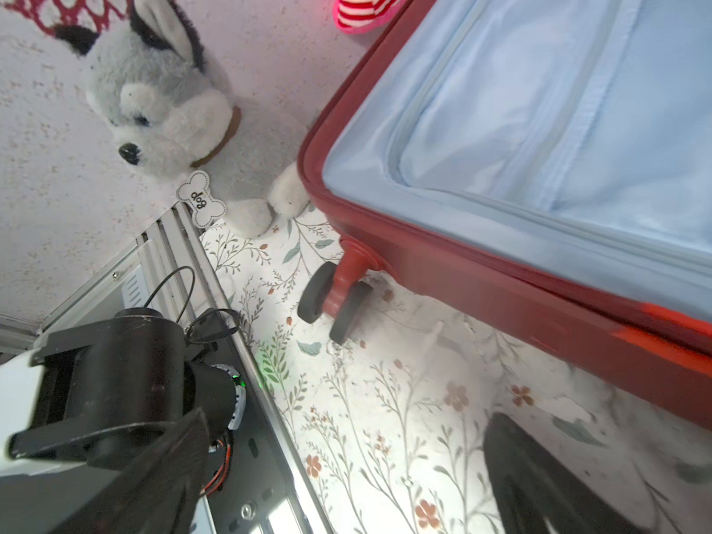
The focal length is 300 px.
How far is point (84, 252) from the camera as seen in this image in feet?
1.422

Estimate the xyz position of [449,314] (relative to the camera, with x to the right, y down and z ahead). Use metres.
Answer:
(0.082, 0.039, 0.270)

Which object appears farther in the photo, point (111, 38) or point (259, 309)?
point (259, 309)

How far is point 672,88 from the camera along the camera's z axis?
15.5cm

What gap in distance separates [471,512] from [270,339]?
219mm

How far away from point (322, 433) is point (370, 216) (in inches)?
7.44

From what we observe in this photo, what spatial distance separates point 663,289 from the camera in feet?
0.401

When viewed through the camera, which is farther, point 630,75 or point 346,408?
point 346,408

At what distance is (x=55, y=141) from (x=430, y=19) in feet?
1.416

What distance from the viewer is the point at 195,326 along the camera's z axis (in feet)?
1.108

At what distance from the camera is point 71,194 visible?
1.253ft

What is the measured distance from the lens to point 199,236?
1.387 feet

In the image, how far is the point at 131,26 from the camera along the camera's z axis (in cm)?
20.8

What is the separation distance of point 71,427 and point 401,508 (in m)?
0.216

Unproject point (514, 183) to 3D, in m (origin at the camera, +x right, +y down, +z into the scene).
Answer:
(0.090, -0.044, 0.172)

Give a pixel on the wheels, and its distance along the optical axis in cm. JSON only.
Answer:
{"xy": [334, 301], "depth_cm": 25.6}

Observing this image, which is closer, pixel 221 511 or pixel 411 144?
pixel 411 144

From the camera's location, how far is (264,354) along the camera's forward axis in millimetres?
312
